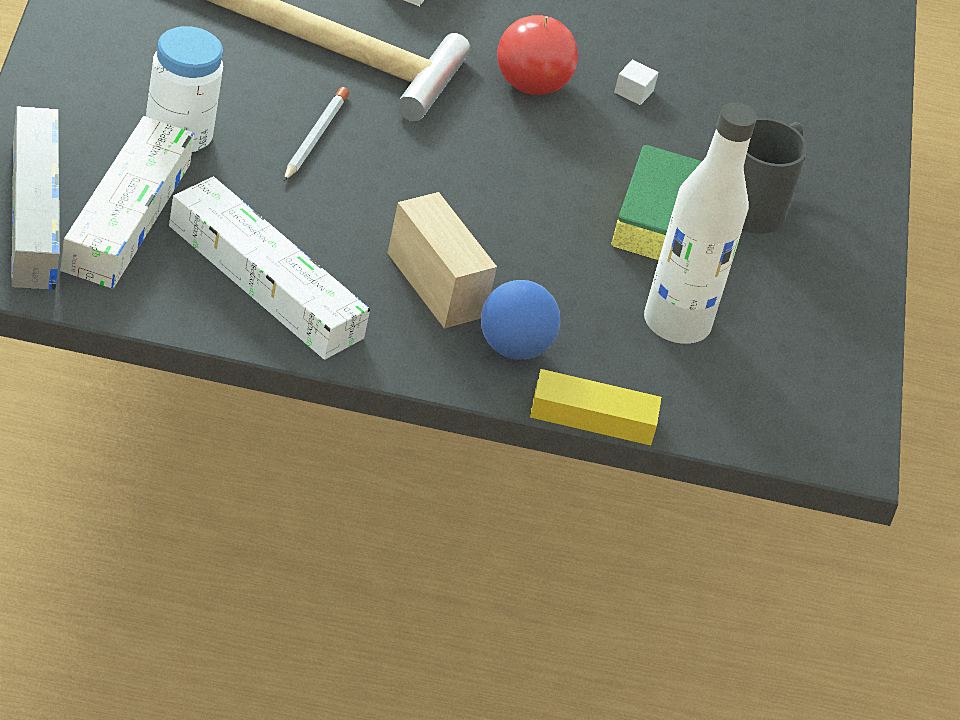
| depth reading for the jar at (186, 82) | 2.72 meters |
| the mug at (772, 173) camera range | 2.79 meters |
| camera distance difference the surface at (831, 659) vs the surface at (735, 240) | 0.69 meters |
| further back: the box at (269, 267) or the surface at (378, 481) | the surface at (378, 481) |
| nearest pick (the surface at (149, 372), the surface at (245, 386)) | the surface at (245, 386) |
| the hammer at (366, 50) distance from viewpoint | 2.90 meters |
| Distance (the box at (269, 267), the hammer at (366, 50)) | 0.34 meters |
